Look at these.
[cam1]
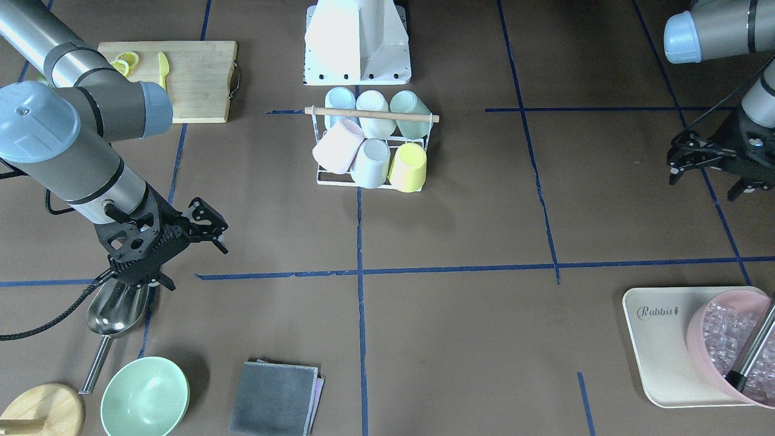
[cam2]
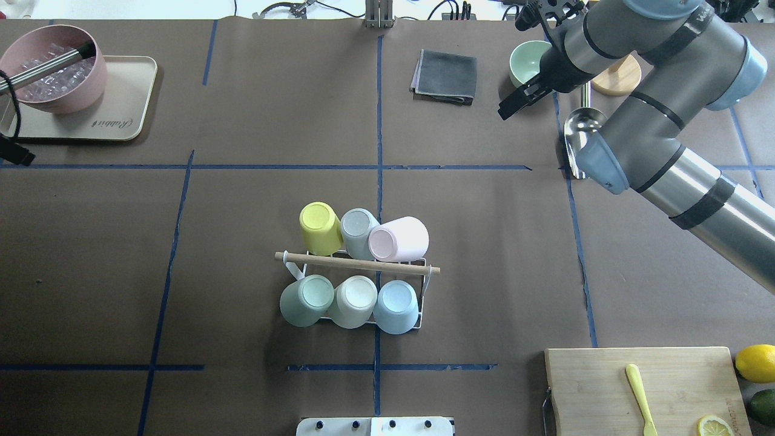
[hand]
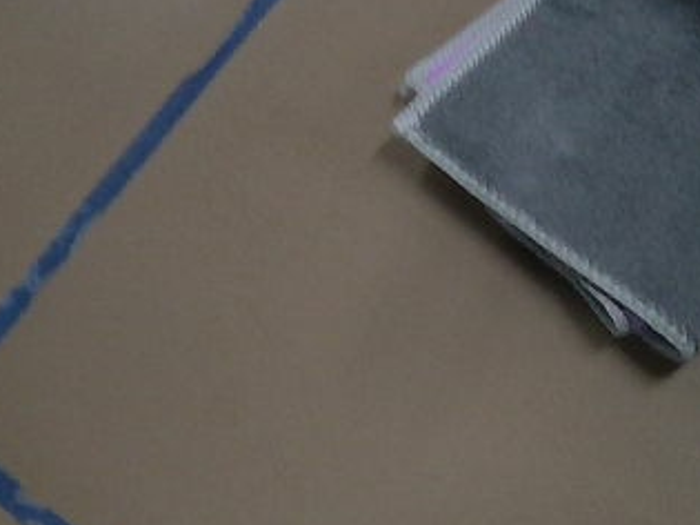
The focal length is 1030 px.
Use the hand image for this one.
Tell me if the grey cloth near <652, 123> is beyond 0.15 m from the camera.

yes

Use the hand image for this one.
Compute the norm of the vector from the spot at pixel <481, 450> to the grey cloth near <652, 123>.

~0.120 m

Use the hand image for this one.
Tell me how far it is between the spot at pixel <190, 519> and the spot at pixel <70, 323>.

~0.080 m

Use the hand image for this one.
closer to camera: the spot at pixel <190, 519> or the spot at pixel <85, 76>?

the spot at pixel <190, 519>

